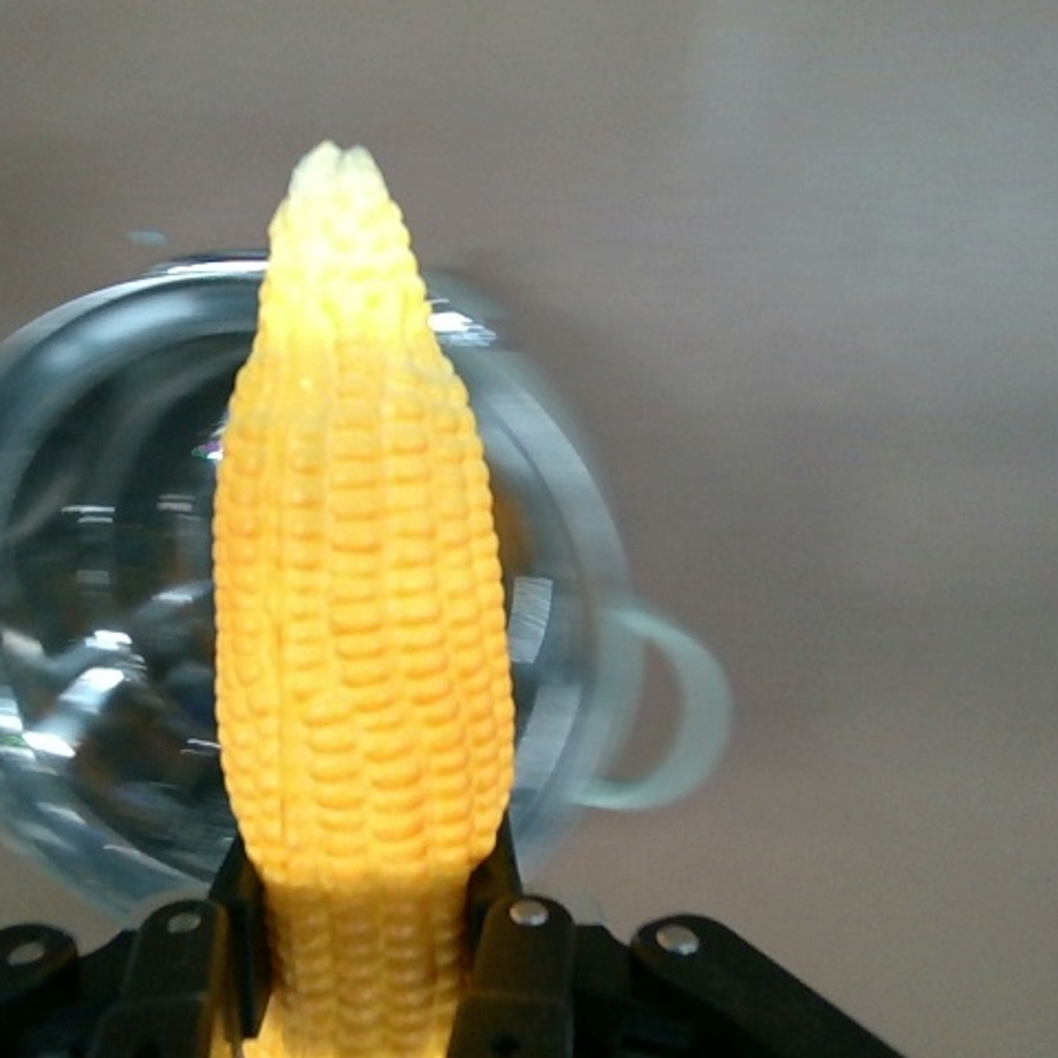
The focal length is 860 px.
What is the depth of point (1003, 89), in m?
0.325
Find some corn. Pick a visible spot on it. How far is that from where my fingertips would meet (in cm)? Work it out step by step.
Where the fingertips would meet: at (379, 843), depth ≈ 16.4 cm
Corn: at (358, 583), depth ≈ 11.9 cm
Forward = object depth − fingertip depth = 11.9 − 16.4 = -4.5 cm
Right of the fingertips ≈ 0.0 cm
Down from the fingertips ≈ -5.3 cm
Distance = √(forward² + right² + down²) = √((-4.5)² + 0.0² + (-5.3)²) = 7.0 cm
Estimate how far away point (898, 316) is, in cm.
34.9
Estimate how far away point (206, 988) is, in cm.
9.6
